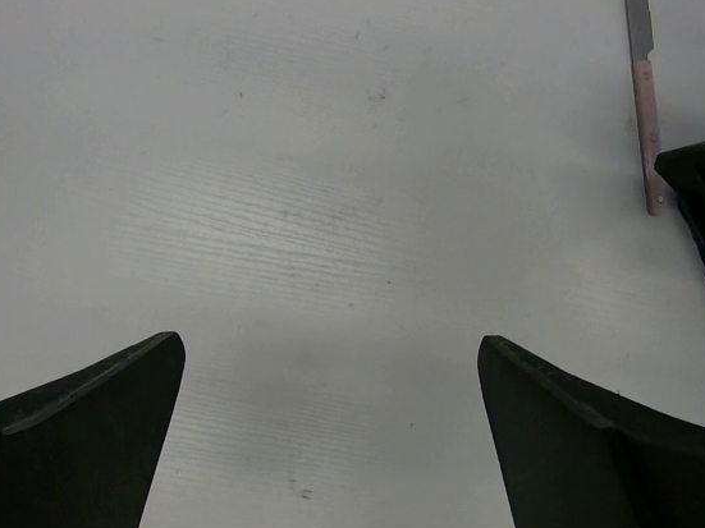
Q1. Estimate the extra distance from the camera to the surface at <364, 211> compared with the surface at <507, 379>.
[A] 21.7 centimetres
[B] 14.7 centimetres
A1. A

Q2. Not the pixel distance, the real one: how far is the surface at <264, 399> from the surface at <550, 141>?
[A] 27.2 centimetres
[B] 44.1 centimetres
A2. A

Q3. Depth estimate for the surface at <397, 368>, please.
[A] 33.9 centimetres
[B] 21.6 centimetres
A3. A

Q4. I want to know how far the surface at <344, 330> is from the camera.
[A] 33.5 centimetres
[B] 16.8 centimetres
A4. A

Q5. what is distance of the surface at <431, 18> to the camera
[A] 16.4 centimetres
[B] 35.5 centimetres
A5. B

